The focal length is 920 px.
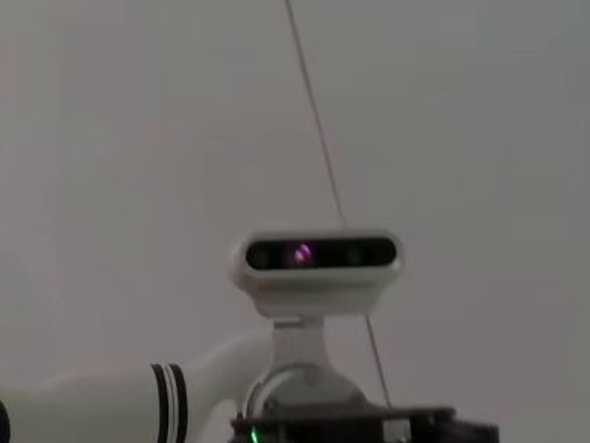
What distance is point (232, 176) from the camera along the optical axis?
0.929 metres

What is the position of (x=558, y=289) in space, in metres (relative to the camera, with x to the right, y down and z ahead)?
(0.264, 0.067, 0.930)

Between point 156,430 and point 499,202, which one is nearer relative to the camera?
point 156,430

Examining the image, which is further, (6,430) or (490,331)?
(490,331)

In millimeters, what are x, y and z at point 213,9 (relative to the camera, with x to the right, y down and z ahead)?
(-85, -221, 953)

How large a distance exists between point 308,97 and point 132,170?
0.640 feet

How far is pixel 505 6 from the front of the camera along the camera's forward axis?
3.160 feet

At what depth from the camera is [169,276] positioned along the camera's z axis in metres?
0.910

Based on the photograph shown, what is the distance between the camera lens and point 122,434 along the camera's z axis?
0.565 metres

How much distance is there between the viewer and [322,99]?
945mm

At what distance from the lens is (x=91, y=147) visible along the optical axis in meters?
0.924

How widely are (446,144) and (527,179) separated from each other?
0.089 m

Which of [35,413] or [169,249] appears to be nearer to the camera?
[35,413]

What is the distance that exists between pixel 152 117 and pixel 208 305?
20.0 centimetres

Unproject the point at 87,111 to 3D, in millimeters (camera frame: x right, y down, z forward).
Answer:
(-211, -112, 929)

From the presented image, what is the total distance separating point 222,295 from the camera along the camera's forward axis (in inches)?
35.87

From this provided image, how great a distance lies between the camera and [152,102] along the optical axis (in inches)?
36.79

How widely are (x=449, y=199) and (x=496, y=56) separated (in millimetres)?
159

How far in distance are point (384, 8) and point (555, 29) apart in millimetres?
179

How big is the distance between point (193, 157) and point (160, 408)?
0.396 meters

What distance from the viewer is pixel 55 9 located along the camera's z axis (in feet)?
3.089
